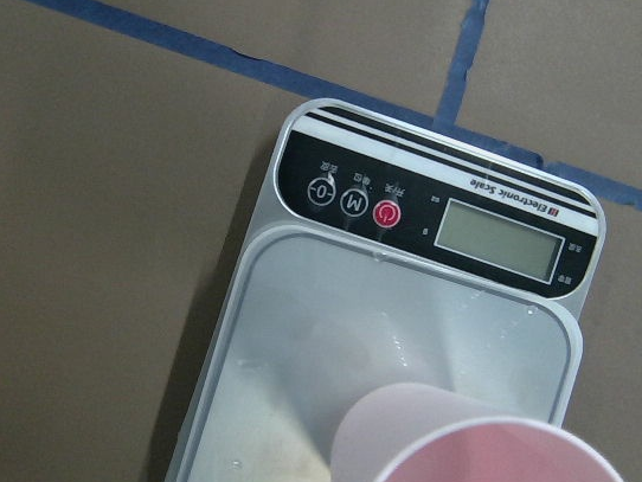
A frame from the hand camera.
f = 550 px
depth of the spot at pixel column 637, row 460
(in centimeters) Return JSON.

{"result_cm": 26.5}

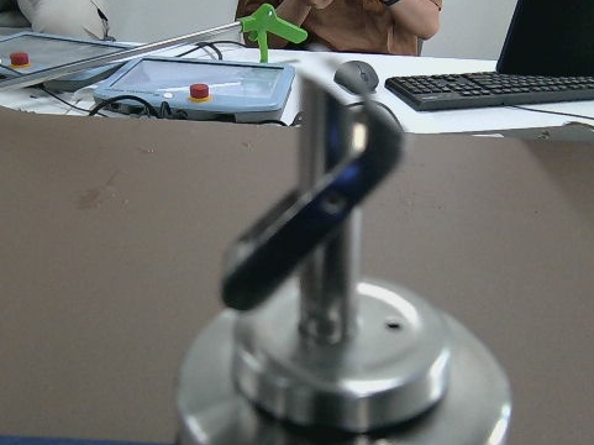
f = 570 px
depth of the spot at pixel column 237, row 144
(in centimeters) Return JSON.

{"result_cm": 56.5}

